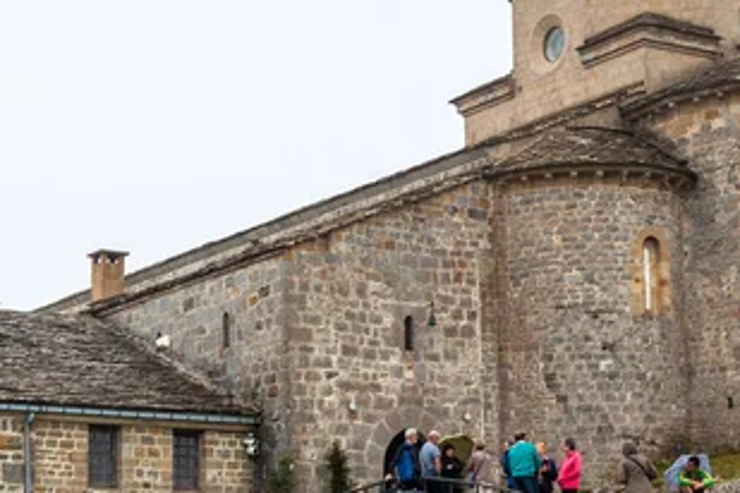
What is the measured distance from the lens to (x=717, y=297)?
3445 centimetres

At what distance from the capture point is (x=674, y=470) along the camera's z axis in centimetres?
2969

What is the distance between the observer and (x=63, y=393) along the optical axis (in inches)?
1225

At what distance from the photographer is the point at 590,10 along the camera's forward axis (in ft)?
130

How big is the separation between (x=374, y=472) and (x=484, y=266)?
15.6ft

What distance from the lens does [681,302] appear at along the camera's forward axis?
34759 mm

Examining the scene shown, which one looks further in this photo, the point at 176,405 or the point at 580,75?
the point at 580,75

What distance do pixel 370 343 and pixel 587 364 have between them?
4127mm

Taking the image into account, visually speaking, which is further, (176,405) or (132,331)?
(132,331)

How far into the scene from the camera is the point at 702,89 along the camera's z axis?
114 feet

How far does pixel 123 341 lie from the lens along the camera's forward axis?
3652 centimetres

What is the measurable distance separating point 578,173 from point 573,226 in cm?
99

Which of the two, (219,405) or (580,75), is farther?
(580,75)

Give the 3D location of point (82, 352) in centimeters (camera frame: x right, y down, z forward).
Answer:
(-544, 202, 3452)

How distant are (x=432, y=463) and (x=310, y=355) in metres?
3.95

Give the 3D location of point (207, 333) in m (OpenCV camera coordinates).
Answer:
(-3.10, 1.66, 34.67)

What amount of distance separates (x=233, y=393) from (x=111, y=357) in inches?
107

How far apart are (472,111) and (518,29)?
2.58 metres

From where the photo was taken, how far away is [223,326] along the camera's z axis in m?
34.1

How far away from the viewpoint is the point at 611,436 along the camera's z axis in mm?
33417

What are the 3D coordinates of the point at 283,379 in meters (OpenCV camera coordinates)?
(-1.51, 2.33, 32.01)
